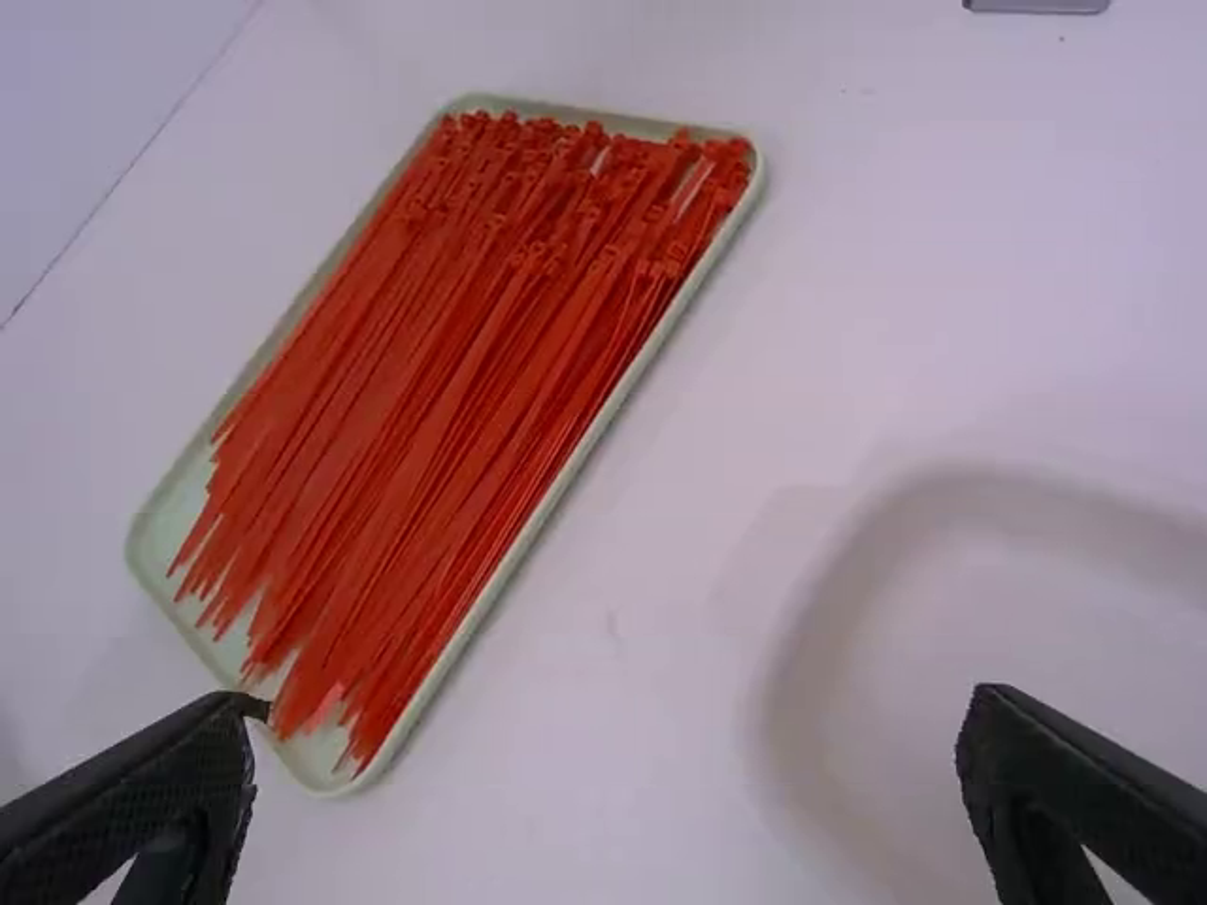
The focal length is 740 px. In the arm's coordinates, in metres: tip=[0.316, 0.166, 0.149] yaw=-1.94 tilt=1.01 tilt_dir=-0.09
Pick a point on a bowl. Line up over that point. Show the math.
Bowl: pixel (981, 604)
Going straight down, the gripper lands at: (839, 808)
Gap right in the image ≈ 0.056 m
Gap up in the image ≈ 0.061 m
Image right, in the arm's axes = (cos(yaw), sin(yaw)) = (cos(-1.94), sin(-1.94)) = (-0.361, -0.933)
Image up, in the arm's axes = (-sin(yaw), cos(yaw)) = (0.933, -0.361)
Move = gap right × image right + gap up × image up = 0.056 × (-0.361, -0.933) + 0.061 × (0.933, -0.361) = (0.037, -0.074) m
Goal = tip + move = (0.316, 0.166) + (0.037, -0.074) = (0.353, 0.092) m
Length of the move = √(0.037² + (-0.074)²) = 0.083 m
Lined up to begin with (within 0.02 m)? 0.083 ≥ 0.02, so no
